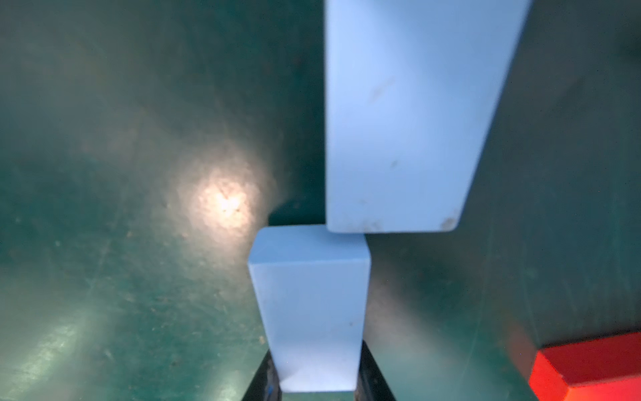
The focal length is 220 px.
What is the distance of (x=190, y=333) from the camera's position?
0.09 m

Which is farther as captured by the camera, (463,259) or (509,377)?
(509,377)

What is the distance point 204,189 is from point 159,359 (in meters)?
0.09

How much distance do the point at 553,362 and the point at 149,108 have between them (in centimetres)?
16.1

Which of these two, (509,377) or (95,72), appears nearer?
(95,72)

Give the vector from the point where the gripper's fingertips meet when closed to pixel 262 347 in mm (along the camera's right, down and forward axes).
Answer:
(-24, 6, 2)

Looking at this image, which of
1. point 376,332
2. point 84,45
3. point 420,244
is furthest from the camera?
point 376,332

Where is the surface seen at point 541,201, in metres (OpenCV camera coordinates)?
(0.062, -0.002, 0.062)

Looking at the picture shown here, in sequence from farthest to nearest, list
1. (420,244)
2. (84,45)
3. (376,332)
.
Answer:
1. (376,332)
2. (420,244)
3. (84,45)

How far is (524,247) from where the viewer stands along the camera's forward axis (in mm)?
69

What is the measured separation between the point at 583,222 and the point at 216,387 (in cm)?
16.1

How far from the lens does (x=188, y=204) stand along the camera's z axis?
0.207ft

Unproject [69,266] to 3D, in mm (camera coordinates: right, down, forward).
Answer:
(-84, 18, 75)

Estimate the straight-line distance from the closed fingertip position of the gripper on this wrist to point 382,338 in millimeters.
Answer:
27

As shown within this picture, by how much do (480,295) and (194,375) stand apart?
0.429 ft

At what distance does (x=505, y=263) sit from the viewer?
7.3 cm

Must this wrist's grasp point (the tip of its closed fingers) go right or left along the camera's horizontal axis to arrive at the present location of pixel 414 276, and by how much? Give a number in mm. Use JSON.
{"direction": "right", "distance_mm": 33}

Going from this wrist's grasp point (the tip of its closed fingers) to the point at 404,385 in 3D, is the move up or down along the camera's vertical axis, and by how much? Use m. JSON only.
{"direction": "down", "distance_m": 0.032}

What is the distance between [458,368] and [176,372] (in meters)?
0.13

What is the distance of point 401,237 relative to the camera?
68 millimetres

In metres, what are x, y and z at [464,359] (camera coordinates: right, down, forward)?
(0.066, 0.063, 0.100)

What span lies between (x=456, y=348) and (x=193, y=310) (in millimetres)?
110

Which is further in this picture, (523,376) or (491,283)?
(523,376)

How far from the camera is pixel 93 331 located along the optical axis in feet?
0.30

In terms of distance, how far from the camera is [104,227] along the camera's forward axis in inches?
2.64

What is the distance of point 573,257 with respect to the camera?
0.07 metres

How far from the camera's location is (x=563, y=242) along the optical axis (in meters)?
0.07
